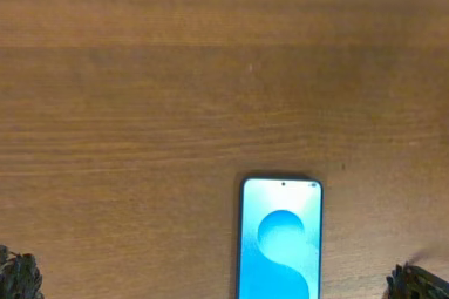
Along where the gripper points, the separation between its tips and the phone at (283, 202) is 8.3 inches.
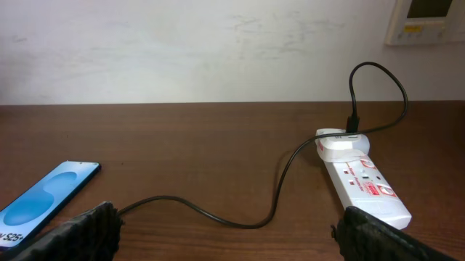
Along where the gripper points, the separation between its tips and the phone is 6.1 inches.
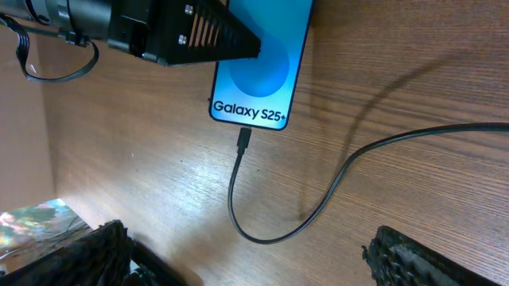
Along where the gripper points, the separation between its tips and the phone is 6.2 inches.
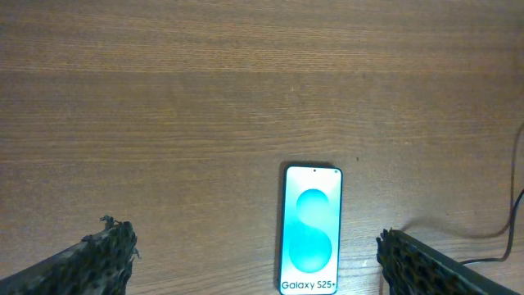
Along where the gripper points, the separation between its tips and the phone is 6.7 inches.
